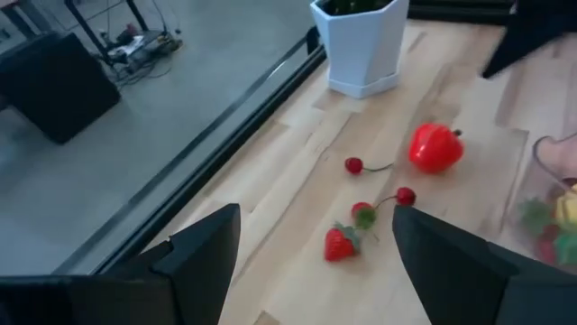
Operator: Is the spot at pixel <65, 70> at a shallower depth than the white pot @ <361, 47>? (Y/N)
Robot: N
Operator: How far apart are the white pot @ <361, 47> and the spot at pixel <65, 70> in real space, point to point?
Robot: Close to 242.2 centimetres.
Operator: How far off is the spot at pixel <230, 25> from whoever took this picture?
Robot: I'd say 310.7 centimetres.
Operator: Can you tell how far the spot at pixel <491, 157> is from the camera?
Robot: Its depth is about 36.7 centimetres.
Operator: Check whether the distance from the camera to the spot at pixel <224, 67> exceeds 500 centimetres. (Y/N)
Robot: N
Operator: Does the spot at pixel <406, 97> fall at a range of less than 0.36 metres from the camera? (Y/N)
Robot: N
